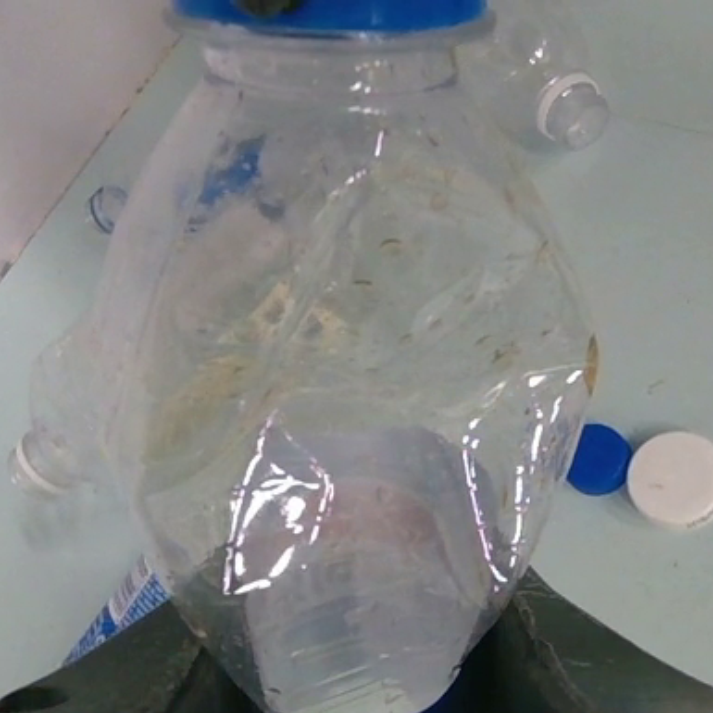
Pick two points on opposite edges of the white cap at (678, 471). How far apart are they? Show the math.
Actual span ≈ 4.0 cm
Edges: (678, 432), (678, 528)
Apparent span = 528 - 432 = 96 px
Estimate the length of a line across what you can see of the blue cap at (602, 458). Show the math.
Actual span ≈ 3.1 cm
Edges: (591, 495), (612, 428)
Apparent span = √((612 - 591)² + (495 - 428)²) = 70 px
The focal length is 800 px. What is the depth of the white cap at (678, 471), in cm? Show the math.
Distance from the camera = focal length × actual span / apparent span = 800 × 4.0 / 96 = 33.3 cm
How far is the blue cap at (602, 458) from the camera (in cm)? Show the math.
Distance from the camera = focal length × actual span / apparent span = 800 × 3.1 / 70 = 35.4 cm
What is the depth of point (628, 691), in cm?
7.4
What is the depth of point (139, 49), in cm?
59.9
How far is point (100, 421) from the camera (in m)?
0.415
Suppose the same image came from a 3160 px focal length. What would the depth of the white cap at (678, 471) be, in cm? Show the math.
Distance from the camera = focal length × actual span / apparent span = 3160 × 4.0 / 96 = 131.7 cm
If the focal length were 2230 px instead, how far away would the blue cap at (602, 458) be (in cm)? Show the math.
Distance from the camera = focal length × actual span / apparent span = 2230 × 3.1 / 70 = 98.8 cm
